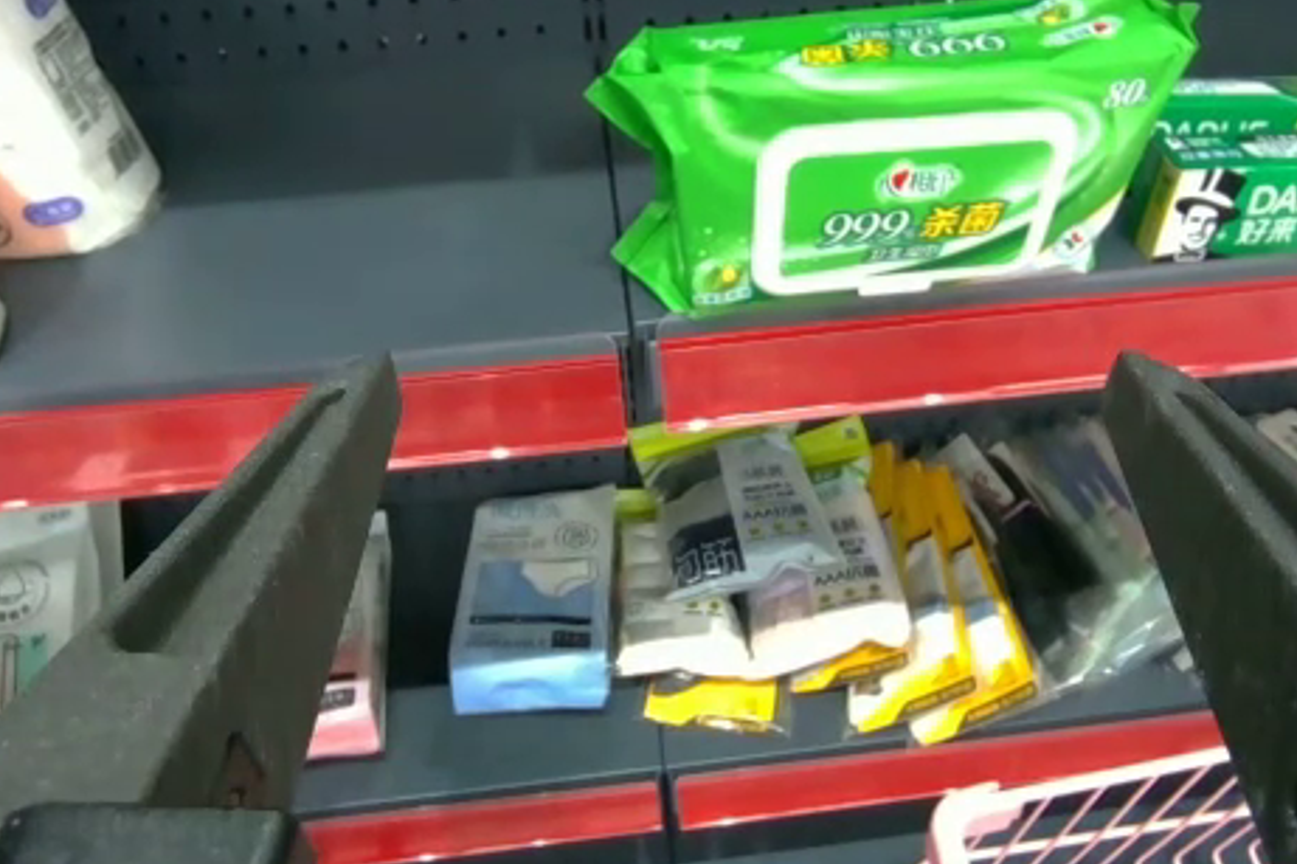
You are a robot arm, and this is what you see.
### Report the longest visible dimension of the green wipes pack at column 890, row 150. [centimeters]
18.8 cm.

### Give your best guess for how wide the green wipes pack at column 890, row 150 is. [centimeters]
10.8 cm.

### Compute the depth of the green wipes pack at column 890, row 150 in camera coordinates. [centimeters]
32.3 cm.

